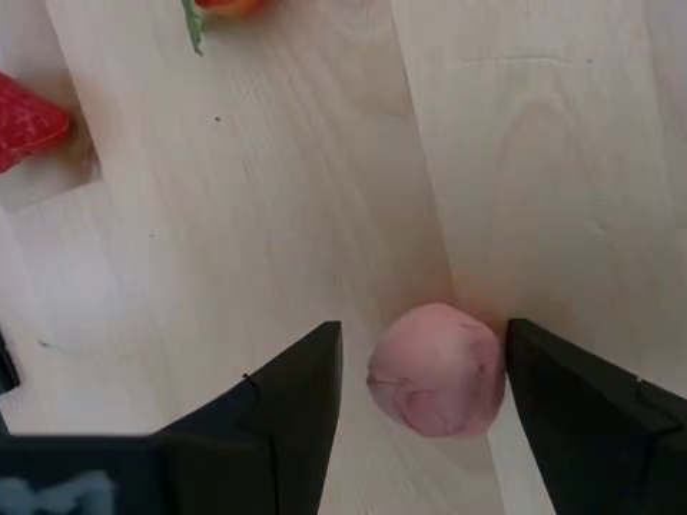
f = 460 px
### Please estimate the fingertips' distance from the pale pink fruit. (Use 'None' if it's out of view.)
About 0.014 m straight-line.

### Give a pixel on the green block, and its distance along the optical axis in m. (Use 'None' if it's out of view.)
None

